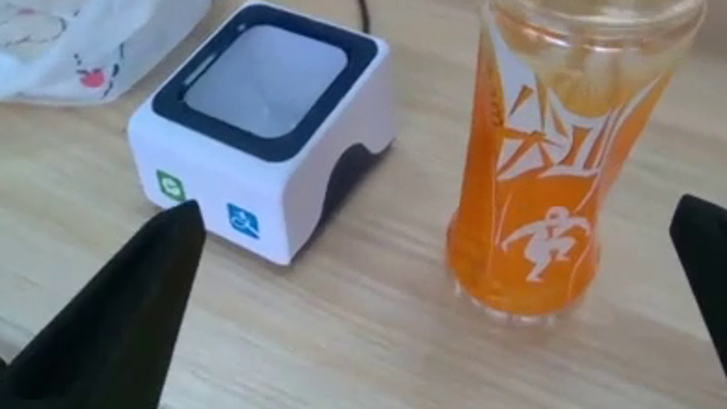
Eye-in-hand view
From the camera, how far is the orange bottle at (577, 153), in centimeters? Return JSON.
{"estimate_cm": 19.5}
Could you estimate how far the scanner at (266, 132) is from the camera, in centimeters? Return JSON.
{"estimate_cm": 29.6}
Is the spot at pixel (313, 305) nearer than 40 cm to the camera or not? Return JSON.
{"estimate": true}
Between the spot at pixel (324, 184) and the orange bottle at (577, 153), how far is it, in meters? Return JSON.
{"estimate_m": 0.142}
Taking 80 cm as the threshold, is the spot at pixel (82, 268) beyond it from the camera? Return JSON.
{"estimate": false}
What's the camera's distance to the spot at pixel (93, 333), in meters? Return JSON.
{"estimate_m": 0.089}
